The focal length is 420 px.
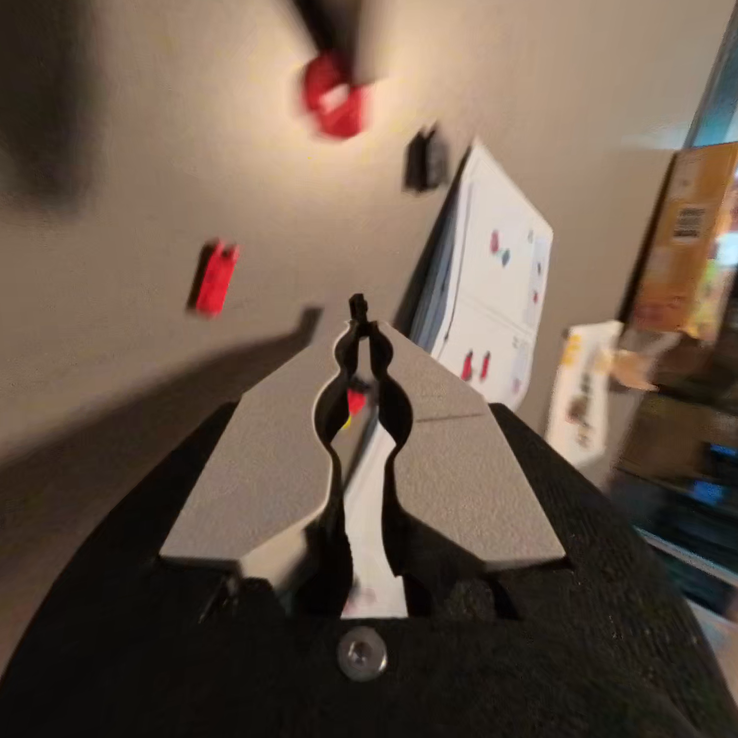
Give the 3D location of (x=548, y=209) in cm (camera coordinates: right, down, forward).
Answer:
(11.0, -9.7, 25.5)

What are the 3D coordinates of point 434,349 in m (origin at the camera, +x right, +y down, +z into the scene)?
(0.029, -0.009, 0.185)

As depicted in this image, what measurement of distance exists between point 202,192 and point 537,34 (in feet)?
0.63

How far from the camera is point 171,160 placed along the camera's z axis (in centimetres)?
11.5

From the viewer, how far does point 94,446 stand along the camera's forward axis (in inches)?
4.79

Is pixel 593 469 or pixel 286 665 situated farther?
pixel 593 469

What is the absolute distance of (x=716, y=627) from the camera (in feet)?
1.18

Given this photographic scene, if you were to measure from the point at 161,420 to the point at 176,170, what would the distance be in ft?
0.24

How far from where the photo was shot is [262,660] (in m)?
0.05

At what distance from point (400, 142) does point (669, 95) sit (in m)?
0.30

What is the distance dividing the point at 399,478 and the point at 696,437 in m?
2.92

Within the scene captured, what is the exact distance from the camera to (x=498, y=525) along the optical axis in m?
0.07

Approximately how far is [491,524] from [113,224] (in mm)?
115

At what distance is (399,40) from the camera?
0.15 metres

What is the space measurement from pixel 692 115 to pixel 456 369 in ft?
1.23

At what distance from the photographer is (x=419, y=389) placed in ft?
0.33

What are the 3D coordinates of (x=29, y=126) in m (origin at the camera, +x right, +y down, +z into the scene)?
(-0.077, -0.055, 0.094)

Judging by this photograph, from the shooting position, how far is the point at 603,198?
301 millimetres

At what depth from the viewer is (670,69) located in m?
0.32
